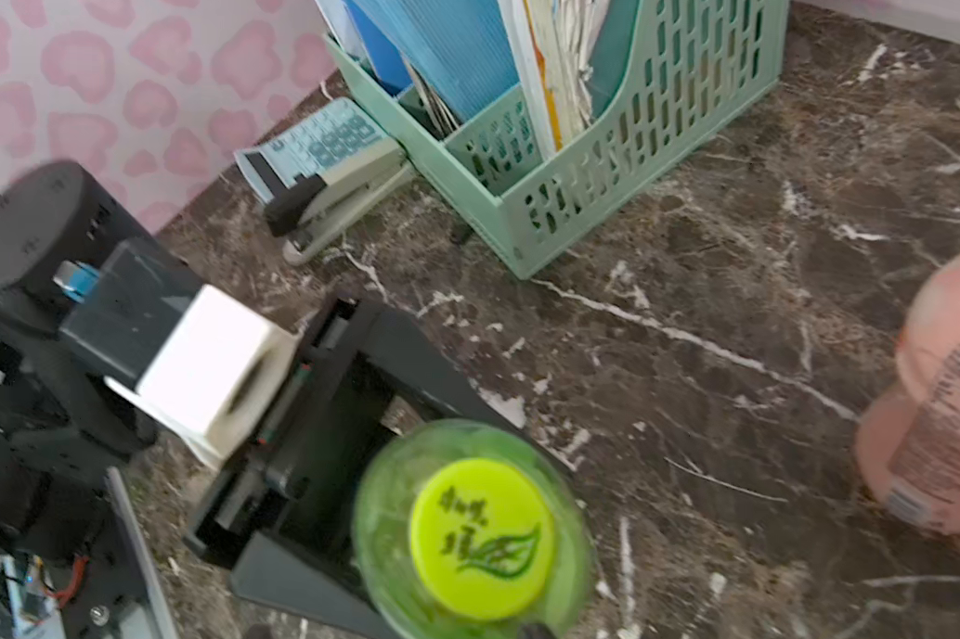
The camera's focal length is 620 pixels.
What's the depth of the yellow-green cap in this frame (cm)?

12.7 cm, roughly.

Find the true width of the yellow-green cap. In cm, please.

2.9 cm

